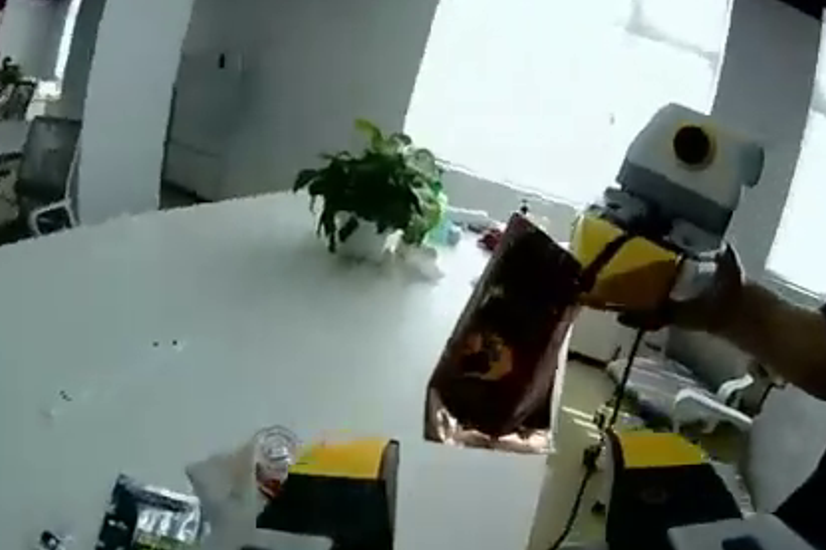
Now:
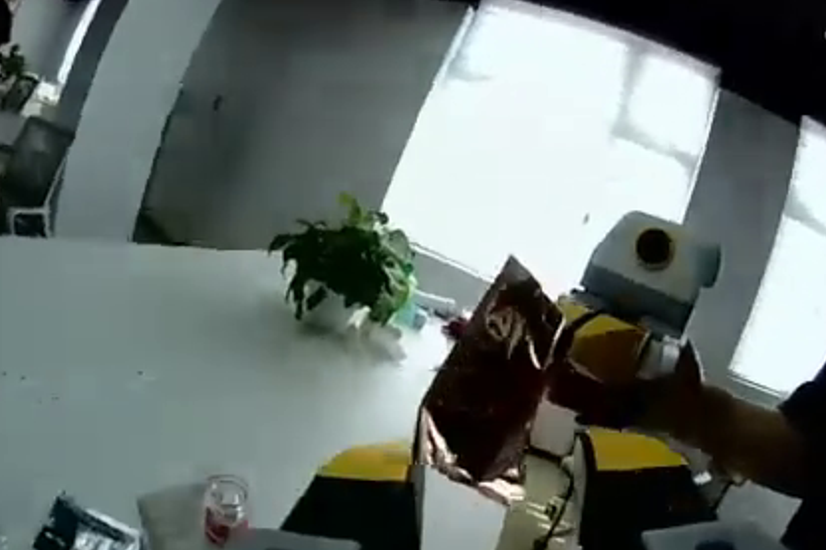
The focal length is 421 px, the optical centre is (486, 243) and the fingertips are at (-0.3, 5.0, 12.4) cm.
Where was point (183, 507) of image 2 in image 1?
[233, 468]
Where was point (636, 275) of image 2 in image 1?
[674, 174]
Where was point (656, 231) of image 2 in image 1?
[693, 128]
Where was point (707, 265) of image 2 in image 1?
[749, 165]
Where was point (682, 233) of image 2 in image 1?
[718, 131]
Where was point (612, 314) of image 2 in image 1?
[645, 232]
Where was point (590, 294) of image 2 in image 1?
[627, 194]
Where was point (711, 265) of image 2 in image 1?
[754, 165]
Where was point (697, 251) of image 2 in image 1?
[739, 151]
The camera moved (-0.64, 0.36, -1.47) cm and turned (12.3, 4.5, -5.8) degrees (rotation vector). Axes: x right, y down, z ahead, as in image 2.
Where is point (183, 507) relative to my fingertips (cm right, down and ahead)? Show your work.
In image 1: (233, 468)
Lens distortion: too large to triangulate
Depth ≈ 18.1 cm
Right of the camera ≈ -20.1 cm
Down from the camera ≈ 17.5 cm
From the fingertips = (right, down, depth) − fingertips = (-20.1, 17.5, 18.1) − (-0.3, 5.0, 12.4) = (-19.8, 12.5, 5.7) cm
Would closing now pinch that exact spot? no
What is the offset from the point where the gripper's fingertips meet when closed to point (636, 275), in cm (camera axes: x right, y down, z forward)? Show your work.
In image 1: (674, 174)
Lens distortion: too large to triangulate
Depth ≈ 24.4 cm
Right of the camera ≈ 9.1 cm
Down from the camera ≈ 1.9 cm
From the fingertips = (right, down, depth) − fingertips = (9.1, 1.9, 24.4) − (-0.3, 5.0, 12.4) = (9.4, -3.1, 12.0) cm
Would closing now pinch that exact spot? no
